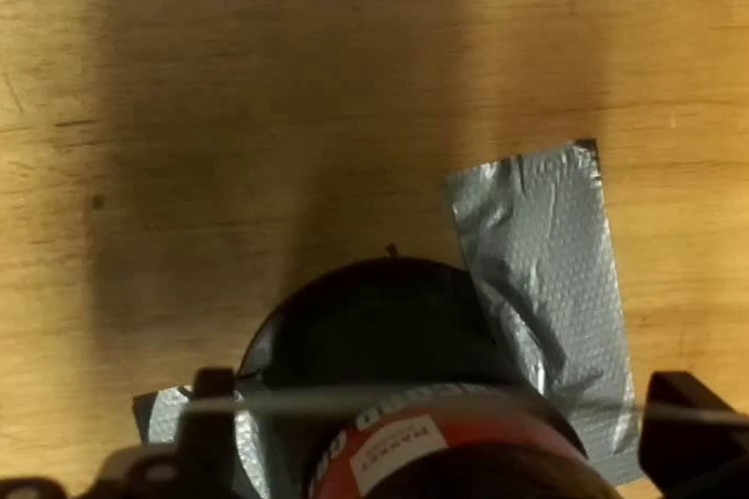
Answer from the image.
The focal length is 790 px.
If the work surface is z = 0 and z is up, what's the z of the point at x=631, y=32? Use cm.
It's 0.0 centimetres up.
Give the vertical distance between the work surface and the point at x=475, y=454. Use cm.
It's 10.3 centimetres up.
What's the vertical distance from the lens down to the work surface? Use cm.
It's 24.3 centimetres up.
